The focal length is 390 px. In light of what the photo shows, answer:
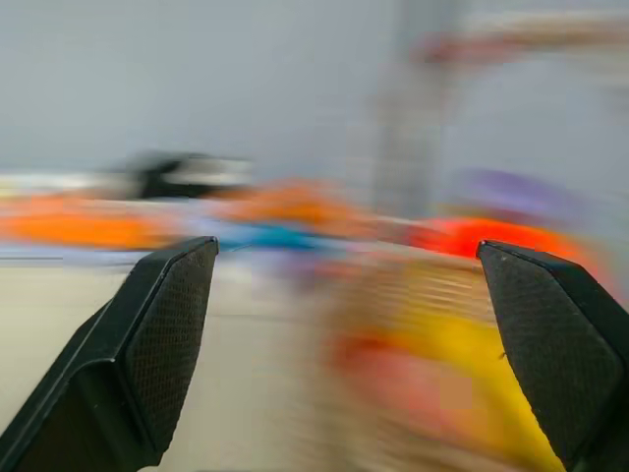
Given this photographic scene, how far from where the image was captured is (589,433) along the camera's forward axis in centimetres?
6.2

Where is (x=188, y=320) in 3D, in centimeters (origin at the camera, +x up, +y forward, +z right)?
(-1.8, 8.0, -2.5)

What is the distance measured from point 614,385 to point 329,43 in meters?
0.872

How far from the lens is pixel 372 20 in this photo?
2.651ft

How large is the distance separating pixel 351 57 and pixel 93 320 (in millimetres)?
868

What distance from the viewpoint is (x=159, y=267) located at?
7.2cm

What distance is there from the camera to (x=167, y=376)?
0.229ft

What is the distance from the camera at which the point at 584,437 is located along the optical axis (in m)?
0.063

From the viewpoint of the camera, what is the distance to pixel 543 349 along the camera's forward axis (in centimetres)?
7.3

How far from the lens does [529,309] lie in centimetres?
7.9

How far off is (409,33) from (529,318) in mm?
877

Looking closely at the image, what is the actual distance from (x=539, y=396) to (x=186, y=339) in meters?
0.071

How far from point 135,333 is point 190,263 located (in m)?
0.023

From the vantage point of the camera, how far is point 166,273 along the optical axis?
0.234 feet

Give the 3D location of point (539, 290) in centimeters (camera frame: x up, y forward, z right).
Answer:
(-1.1, 7.5, 4.5)

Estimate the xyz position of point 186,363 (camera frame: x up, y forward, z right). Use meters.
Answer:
(-0.026, 0.079, -0.025)

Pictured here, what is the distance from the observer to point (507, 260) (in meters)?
0.088

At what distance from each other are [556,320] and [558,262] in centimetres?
1.2
